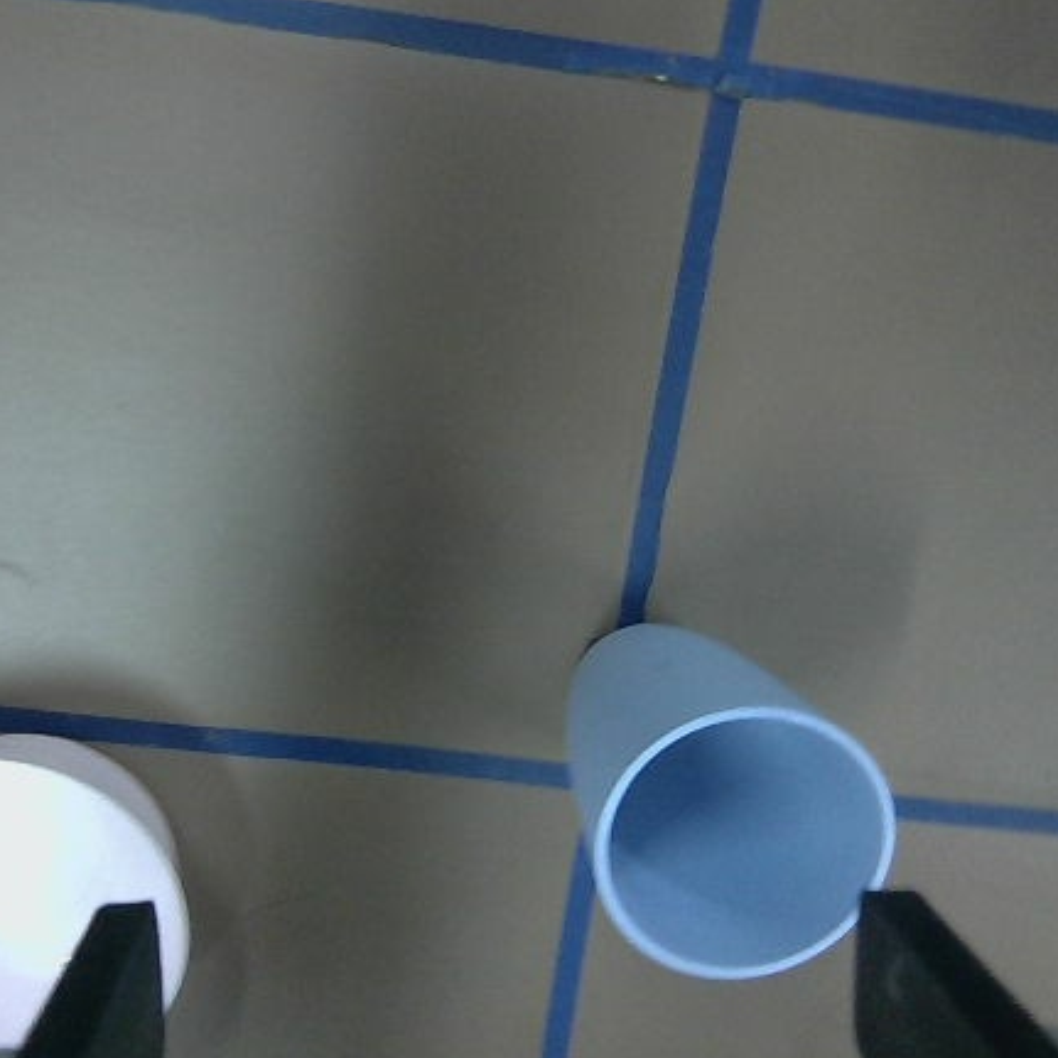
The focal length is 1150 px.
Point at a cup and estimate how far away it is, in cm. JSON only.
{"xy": [740, 821], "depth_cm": 37.8}
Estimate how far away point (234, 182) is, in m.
0.360
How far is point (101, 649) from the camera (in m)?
0.403
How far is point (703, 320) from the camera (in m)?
0.376
